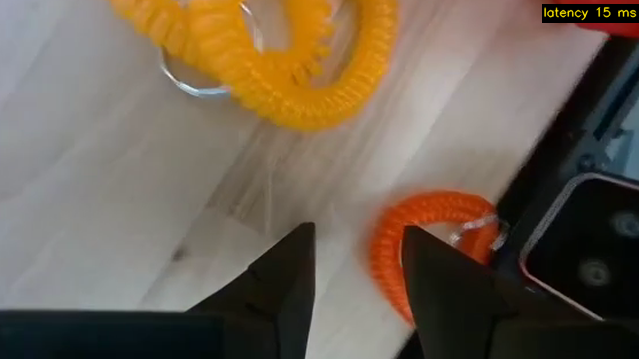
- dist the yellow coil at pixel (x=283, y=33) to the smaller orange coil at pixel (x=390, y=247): 7.4 centimetres
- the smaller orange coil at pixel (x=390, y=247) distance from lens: 12.3 centimetres
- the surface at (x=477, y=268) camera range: 7.7 centimetres
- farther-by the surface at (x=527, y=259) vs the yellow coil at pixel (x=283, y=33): 3.5 centimetres
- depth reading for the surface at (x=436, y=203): 12.6 centimetres
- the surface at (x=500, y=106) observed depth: 13.6 centimetres
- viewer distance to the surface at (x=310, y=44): 9.7 centimetres
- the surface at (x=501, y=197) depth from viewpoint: 14.9 centimetres
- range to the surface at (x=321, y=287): 13.0 centimetres
